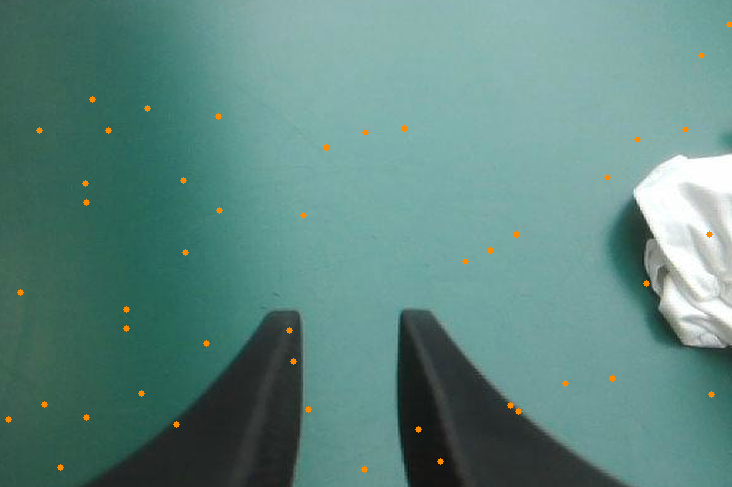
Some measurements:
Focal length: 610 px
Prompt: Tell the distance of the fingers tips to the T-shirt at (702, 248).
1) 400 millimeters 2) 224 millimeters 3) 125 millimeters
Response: 1

